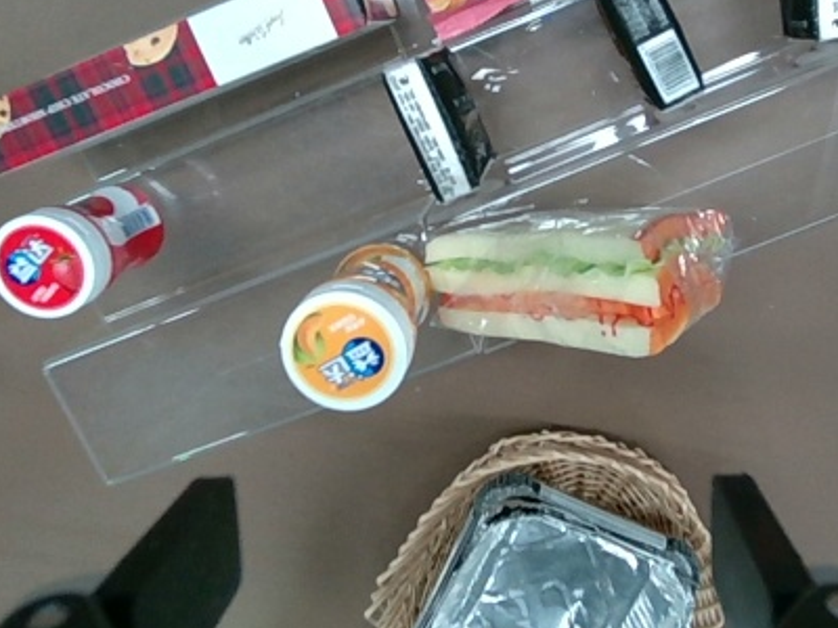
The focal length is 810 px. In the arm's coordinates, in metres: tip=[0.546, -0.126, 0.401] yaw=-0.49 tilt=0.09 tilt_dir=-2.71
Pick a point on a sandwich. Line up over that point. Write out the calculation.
Sandwich: pixel (614, 283)
Spot straight below the gripper: (537, 238)
Offset right in the image ~ 0.032 m
Offset up in the image ~ -0.010 m
Image right, in the arm's axes = (cos(yaw), sin(yaw)) = (cos(-0.49), sin(-0.49)) = (0.882, -0.471)
Image up, in the arm's axes = (-sin(yaw), cos(yaw)) = (0.471, 0.882)
Move = offset right * image right + offset up * image up = 0.032 * (0.882, -0.471) + (-0.010) * (0.471, 0.882) = (0.024, -0.024) m
New position = tip + move = (0.546, -0.126) + (0.024, -0.024) = (0.570, -0.150) m
Distance to move = sqrt(0.024**2 + (-0.024)**2) = 0.034 m
Lined up to begin with (within 0.02 m)? 0.034 >= 0.02, so no
